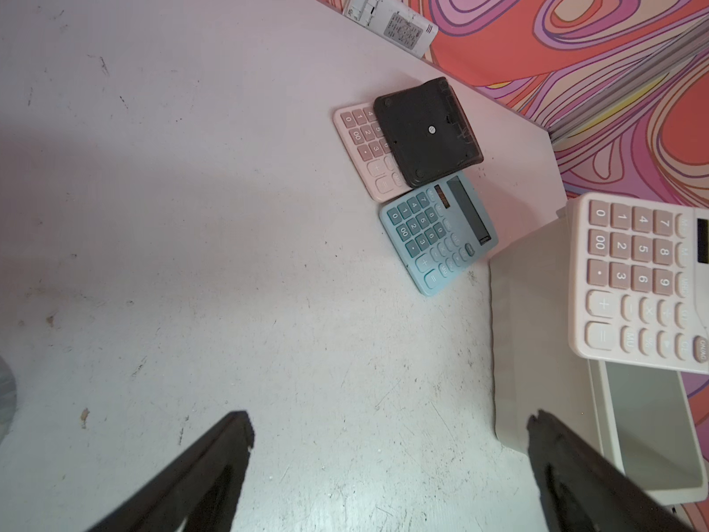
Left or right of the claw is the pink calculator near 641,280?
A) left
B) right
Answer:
B)
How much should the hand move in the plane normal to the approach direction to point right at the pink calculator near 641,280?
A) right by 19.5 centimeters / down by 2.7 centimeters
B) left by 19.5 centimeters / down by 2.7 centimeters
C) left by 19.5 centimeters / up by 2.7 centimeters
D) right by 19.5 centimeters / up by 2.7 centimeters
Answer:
A)
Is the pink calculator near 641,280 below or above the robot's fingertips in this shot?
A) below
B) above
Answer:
B)
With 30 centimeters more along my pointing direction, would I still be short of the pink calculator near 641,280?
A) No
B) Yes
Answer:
A)
